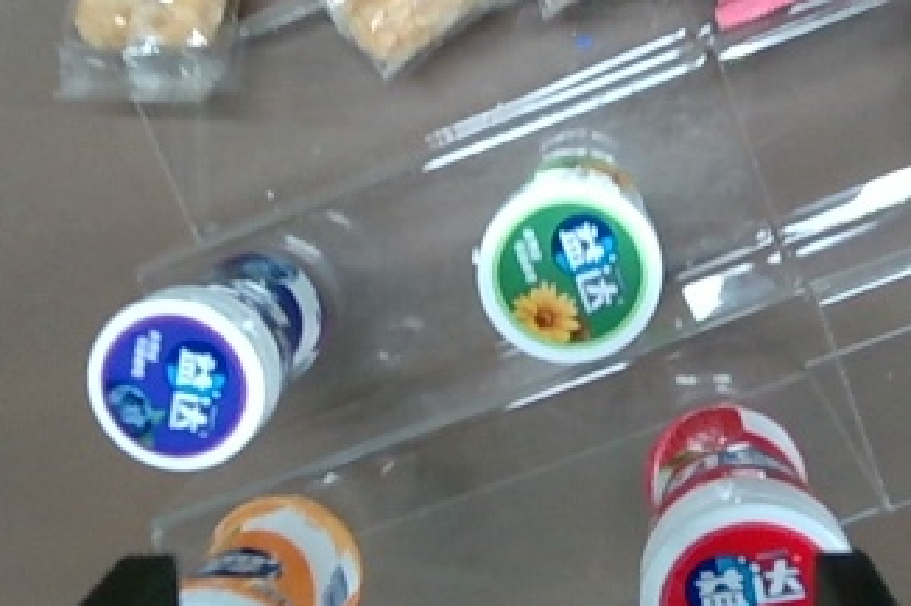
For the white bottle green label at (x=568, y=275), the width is 4.4 cm.
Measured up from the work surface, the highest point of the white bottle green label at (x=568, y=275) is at 17.0 cm.
